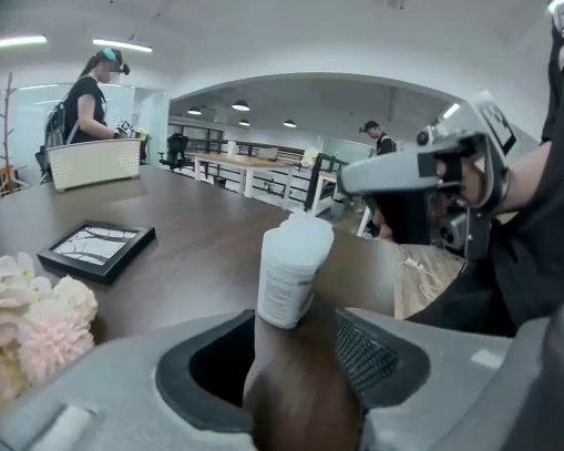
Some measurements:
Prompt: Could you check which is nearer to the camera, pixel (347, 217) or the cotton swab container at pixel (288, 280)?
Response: The cotton swab container at pixel (288, 280).

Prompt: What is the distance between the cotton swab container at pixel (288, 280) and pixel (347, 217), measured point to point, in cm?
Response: 324.7 cm.

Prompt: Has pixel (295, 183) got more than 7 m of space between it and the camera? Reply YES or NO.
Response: NO.

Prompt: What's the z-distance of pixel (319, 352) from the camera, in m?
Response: 0.114 m.

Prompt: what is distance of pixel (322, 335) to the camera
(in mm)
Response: 130 mm.

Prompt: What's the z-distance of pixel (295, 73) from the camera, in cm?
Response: 201.7 cm.

